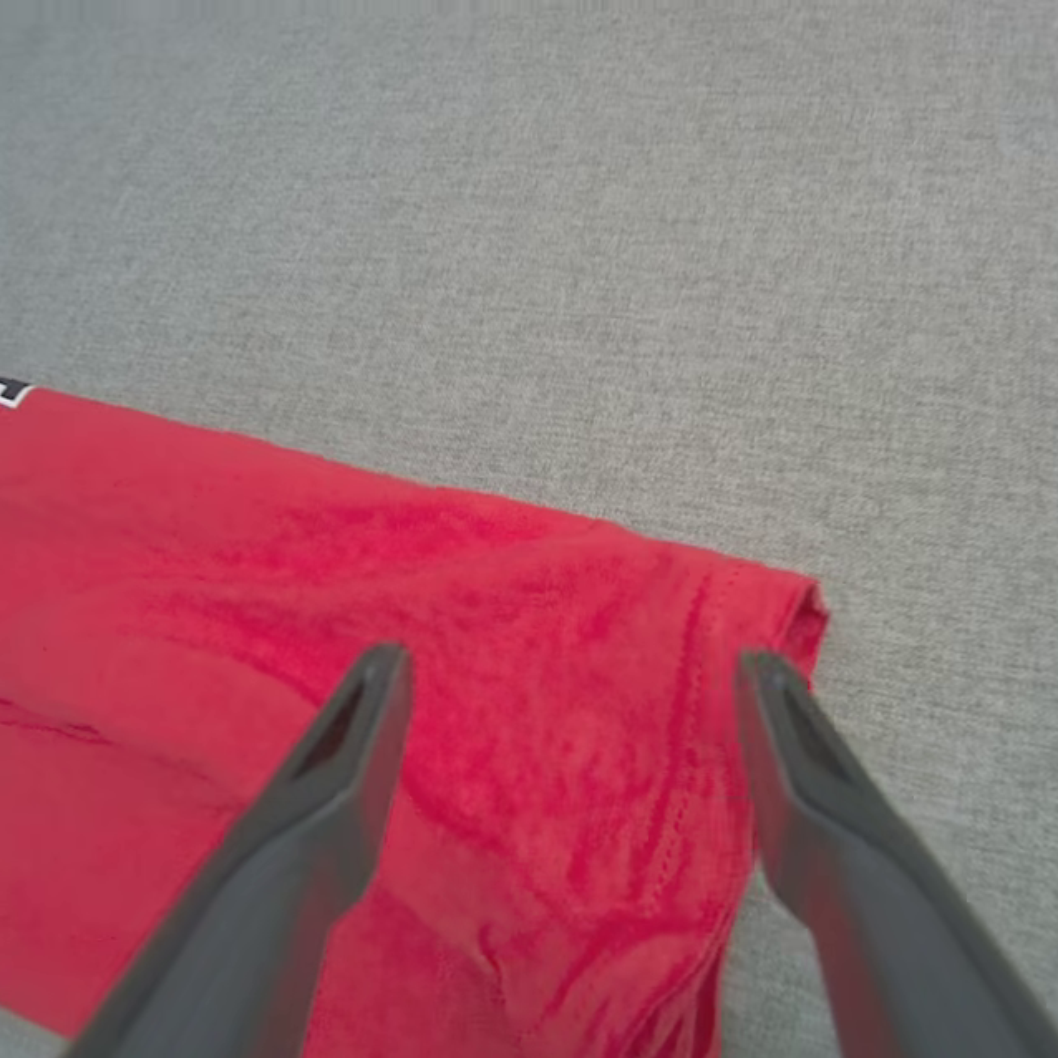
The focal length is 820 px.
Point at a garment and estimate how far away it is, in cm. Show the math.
Location: (67, 591)
Endpoints: (55, 1029), (222, 433)
Apparent span = sqrt((222 - 55)^2 + (1029 - 433)^2) = 619 px
Actual span: about 14.6 cm
Distance = focal length * actual span / apparent span = 820 * 14.6 / 619 = 19.3 cm
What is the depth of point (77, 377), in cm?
24.9
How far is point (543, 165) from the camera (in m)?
0.236
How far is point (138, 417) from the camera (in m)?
0.223
